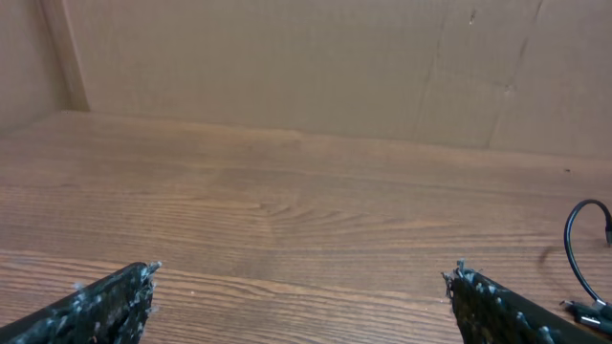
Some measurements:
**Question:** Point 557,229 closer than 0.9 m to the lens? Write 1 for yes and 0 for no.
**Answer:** 1

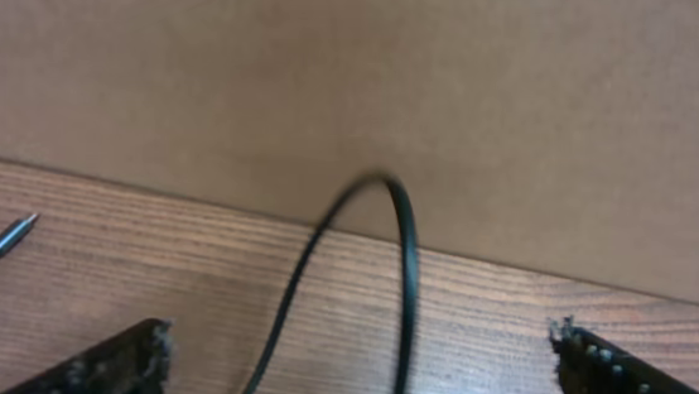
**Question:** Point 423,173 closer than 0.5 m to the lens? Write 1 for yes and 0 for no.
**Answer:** 1

